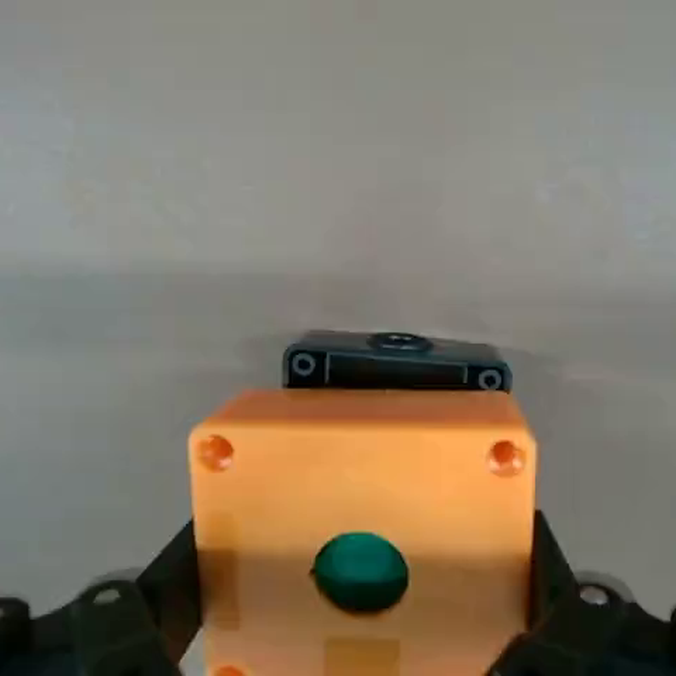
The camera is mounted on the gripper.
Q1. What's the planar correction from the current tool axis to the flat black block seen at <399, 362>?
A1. right: 0.007 m and up: 0.044 m

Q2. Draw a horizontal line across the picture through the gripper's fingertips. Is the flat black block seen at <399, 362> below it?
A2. no

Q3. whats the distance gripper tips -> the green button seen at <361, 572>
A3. 0.030 m

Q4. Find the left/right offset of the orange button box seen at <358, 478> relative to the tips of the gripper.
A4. left: 0.001 m

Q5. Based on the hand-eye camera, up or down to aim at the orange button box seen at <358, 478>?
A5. up

